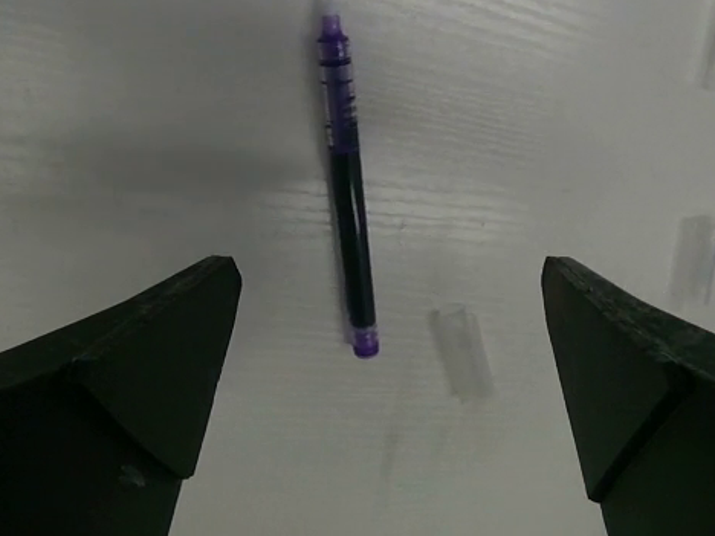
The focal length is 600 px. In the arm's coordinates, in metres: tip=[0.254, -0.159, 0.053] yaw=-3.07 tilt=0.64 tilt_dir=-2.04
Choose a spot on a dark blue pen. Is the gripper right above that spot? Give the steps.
Dark blue pen: pixel (346, 196)
Where the gripper would land: (344, 212)
Offset right in the image ~ 0.001 m
Offset up in the image ~ 0.005 m
Image right, in the arm's axes = (cos(yaw), sin(yaw)) = (cos(-3.07), sin(-3.07)) = (-0.997, -0.072)
Image up, in the arm's axes = (-sin(yaw), cos(yaw)) = (0.072, -0.997)
Move = offset right * image right + offset up * image up = 0.001 * (-0.997, -0.072) + 0.005 * (0.072, -0.997) = (-0.001, -0.005) m
Target = tip + move = (0.254, -0.159) + (-0.001, -0.005) = (0.253, -0.164) m
Length of the move = sqrt((-0.001)**2 + (-0.005)**2) = 0.005 m
Lined up (within 0.02 m)? 0.005 < 0.02, so yes
